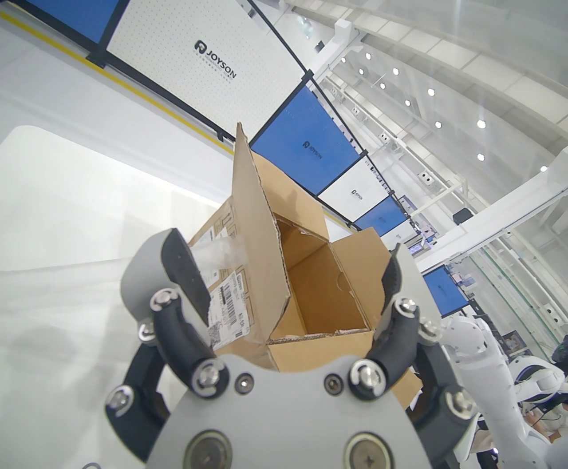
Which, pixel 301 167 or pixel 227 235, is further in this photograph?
pixel 301 167

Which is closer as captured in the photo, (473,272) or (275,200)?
(275,200)

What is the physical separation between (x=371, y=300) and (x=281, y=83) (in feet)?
7.68

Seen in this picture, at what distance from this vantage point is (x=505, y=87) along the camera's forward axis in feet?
11.13

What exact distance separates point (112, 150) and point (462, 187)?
23.079 ft

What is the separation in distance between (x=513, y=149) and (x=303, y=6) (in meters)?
7.01

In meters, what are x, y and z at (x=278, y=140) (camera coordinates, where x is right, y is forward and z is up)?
(-0.139, 2.569, 1.153)

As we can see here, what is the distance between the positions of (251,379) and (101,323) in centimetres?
30.3

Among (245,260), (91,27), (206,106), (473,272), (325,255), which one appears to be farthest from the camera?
(473,272)

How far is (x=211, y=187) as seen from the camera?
178.8 cm

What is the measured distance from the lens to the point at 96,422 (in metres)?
0.20

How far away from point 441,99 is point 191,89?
591.8cm

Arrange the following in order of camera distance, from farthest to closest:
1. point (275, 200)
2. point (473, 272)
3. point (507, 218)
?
point (473, 272)
point (507, 218)
point (275, 200)

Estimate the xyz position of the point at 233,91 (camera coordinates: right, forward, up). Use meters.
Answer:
(-0.555, 2.019, 1.394)

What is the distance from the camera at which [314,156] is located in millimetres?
2901

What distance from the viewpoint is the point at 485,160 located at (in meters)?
5.00

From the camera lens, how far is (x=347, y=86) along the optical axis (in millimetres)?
6521

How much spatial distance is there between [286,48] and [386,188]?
2774mm

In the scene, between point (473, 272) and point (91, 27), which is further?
point (473, 272)

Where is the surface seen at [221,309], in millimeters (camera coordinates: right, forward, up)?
(-92, 282, -100)

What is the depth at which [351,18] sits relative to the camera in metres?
5.36

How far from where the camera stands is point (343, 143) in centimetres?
287.8

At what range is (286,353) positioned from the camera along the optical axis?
217 millimetres
